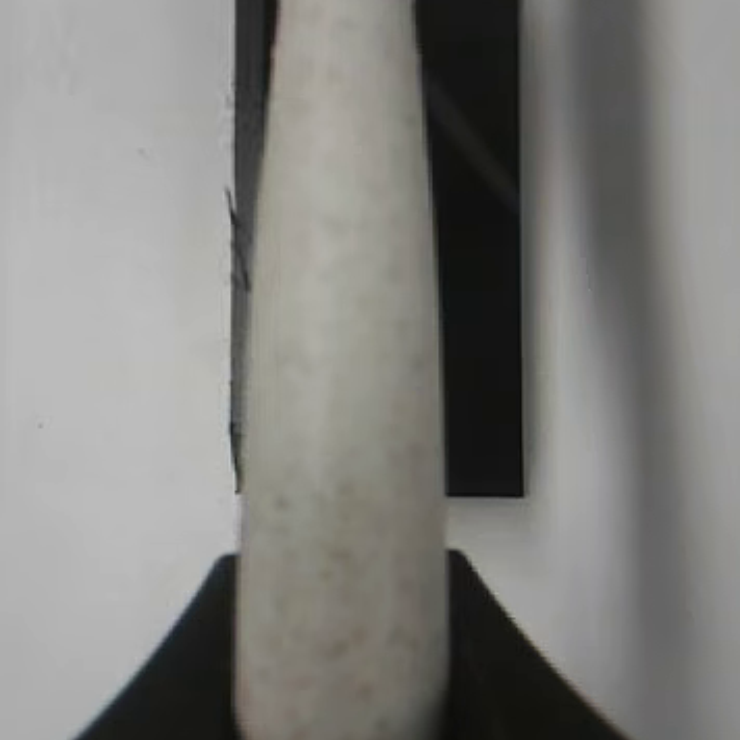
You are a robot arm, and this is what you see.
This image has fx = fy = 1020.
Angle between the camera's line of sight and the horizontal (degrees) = 80
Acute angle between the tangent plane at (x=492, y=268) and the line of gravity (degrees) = 85
